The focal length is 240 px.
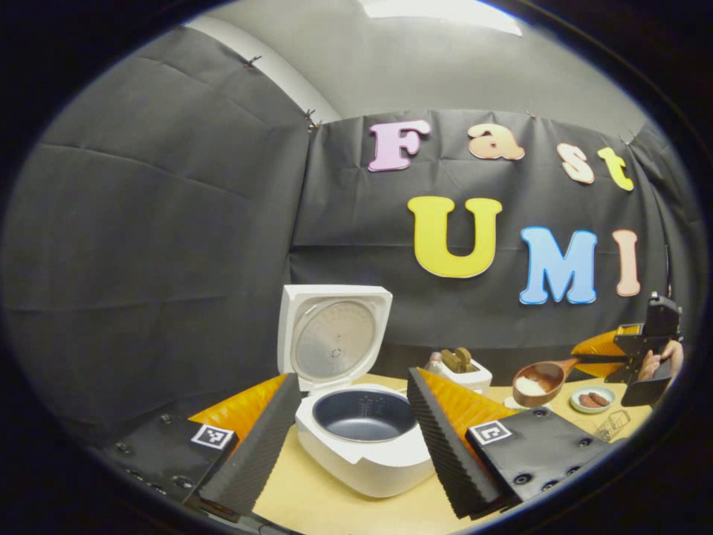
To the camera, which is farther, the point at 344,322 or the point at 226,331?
the point at 226,331

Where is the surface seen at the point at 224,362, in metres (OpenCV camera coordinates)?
(-0.455, 0.374, 0.667)

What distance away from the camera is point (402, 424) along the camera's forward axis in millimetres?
422

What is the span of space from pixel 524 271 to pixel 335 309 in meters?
0.705

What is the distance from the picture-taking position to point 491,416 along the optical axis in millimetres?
76

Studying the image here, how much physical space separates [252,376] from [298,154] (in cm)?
121.5

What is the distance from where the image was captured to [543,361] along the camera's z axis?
615mm

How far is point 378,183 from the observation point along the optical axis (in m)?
0.960

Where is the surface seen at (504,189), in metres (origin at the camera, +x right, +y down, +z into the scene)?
(0.578, -0.344, 0.748)

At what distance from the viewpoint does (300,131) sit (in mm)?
1105

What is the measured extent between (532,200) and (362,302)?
808mm

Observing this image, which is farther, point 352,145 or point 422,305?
point 352,145

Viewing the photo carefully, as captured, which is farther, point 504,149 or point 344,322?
point 504,149

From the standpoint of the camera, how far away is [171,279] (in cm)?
51.9

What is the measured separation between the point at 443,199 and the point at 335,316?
658 millimetres

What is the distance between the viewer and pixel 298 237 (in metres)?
1.054

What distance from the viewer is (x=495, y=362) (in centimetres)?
69.9
